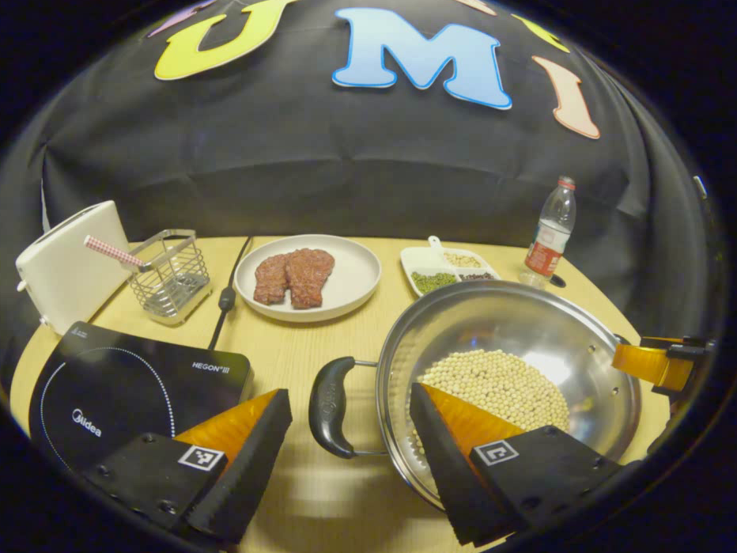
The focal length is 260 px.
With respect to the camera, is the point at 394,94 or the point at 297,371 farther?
the point at 394,94

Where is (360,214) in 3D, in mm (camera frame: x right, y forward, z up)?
(-15, 480, 139)

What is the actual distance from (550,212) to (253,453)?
51.2 cm

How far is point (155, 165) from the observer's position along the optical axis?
34.6 cm

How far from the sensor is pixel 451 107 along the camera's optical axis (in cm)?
36.2

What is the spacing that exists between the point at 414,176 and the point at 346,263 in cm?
22.8

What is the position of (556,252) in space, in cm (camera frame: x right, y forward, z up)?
(32.9, 35.1, 4.9)

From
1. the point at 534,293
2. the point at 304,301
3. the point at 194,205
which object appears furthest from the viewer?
the point at 194,205

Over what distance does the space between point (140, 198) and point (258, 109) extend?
35.5cm

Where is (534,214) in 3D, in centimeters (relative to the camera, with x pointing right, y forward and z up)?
(39.8, 49.0, 16.9)

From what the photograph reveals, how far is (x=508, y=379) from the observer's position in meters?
0.21

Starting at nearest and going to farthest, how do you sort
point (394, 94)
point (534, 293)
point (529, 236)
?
point (534, 293) < point (394, 94) < point (529, 236)

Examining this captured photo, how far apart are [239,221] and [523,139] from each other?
64.5 cm

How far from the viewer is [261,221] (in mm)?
469

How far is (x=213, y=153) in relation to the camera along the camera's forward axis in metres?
0.37

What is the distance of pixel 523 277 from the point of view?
0.41m

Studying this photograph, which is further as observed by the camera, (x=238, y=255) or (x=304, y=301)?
(x=238, y=255)

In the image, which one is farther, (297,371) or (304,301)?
(304,301)

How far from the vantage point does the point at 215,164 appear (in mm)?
381

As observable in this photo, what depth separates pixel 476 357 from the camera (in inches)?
9.50

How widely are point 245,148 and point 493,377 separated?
21.59 inches

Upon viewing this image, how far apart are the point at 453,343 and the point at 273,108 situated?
50.4 centimetres

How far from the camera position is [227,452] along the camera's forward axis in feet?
0.22
